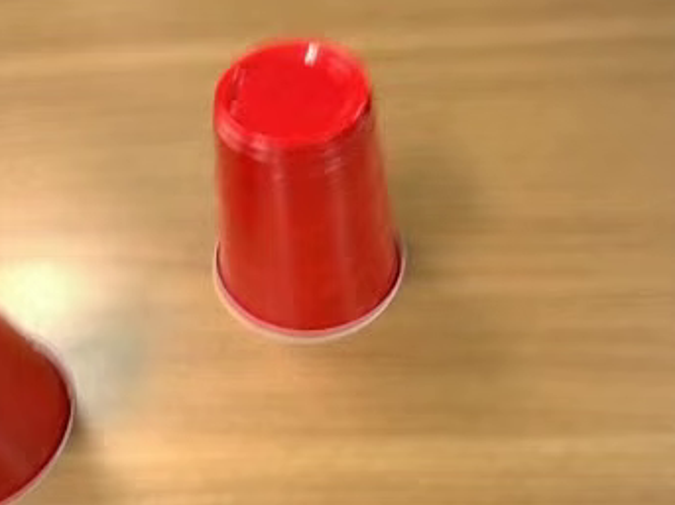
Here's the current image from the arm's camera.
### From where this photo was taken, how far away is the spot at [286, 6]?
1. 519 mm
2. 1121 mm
1

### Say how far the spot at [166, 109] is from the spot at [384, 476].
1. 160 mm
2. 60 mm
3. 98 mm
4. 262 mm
4

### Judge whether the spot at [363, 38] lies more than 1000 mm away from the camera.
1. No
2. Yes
1

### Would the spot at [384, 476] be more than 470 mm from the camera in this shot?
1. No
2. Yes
1

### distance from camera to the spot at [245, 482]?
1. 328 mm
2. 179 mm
1

